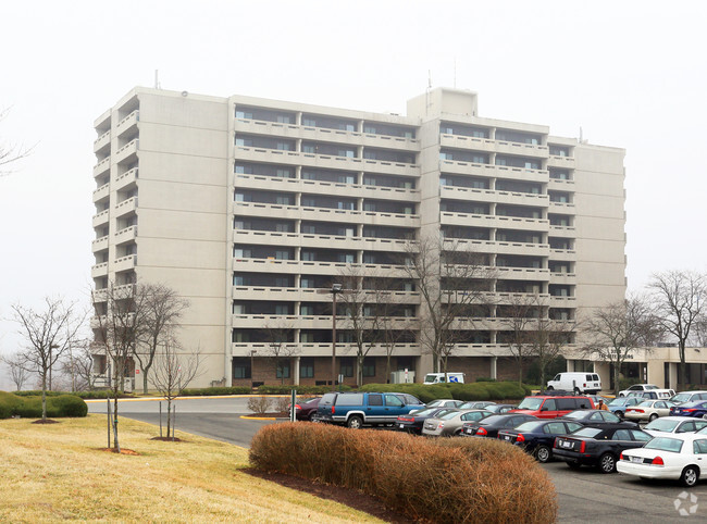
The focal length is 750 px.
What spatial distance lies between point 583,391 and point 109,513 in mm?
57308

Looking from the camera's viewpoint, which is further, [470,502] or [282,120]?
[282,120]

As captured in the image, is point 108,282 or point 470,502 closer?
point 470,502

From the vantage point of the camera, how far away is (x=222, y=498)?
13.8 m

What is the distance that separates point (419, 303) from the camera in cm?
7994

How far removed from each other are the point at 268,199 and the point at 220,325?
1353 cm

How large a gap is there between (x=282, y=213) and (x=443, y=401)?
40561 mm

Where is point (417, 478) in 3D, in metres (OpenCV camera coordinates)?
(1.23, 4.21, 14.47)

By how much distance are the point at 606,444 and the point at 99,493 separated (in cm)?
1621

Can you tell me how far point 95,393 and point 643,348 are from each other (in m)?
51.1

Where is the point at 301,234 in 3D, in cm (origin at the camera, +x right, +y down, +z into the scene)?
(-525, -282, 7569)

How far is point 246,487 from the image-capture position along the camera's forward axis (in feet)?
55.6

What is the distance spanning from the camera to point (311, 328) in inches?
2965

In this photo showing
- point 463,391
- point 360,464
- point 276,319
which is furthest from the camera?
point 276,319

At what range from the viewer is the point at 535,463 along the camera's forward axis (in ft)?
48.5

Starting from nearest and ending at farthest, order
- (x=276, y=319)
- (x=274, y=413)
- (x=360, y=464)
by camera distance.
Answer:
(x=360, y=464), (x=274, y=413), (x=276, y=319)

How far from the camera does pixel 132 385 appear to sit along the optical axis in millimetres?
68688

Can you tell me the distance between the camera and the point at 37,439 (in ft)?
71.7

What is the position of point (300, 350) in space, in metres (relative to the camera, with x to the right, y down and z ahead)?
(-5.18, 8.71, 73.25)

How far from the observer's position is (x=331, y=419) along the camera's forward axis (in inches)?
1357

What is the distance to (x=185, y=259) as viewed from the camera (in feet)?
236

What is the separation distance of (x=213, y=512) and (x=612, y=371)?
74061 millimetres
